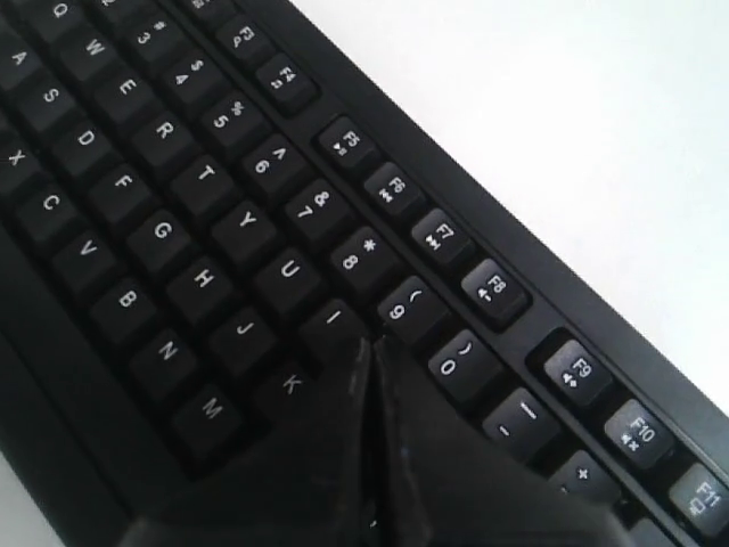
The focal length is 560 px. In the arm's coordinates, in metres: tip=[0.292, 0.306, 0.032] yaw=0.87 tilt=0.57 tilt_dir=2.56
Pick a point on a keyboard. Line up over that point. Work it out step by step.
Keyboard: pixel (209, 205)
Going straight down, the gripper lands at: (374, 403)
Error right in the image ≈ -0.048 m
Error up in the image ≈ 0.052 m
Image right, in the arm's axes = (cos(yaw), sin(yaw)) = (cos(0.87), sin(0.87)) = (0.645, 0.764)
Image up, in the arm's axes = (-sin(yaw), cos(yaw)) = (-0.764, 0.645)
Move = error right × image right + error up × image up = -0.048 × (0.645, 0.764) + 0.052 × (-0.764, 0.645) = (-0.071, -0.003) m
Goal = tip + move = (0.292, 0.306) + (-0.071, -0.003) = (0.221, 0.303) m
Length of the move = √((-0.071)² + (-0.003)²) = 0.071 m
Lined up already (within 0.02 m)? 0.071 ≥ 0.02, so no
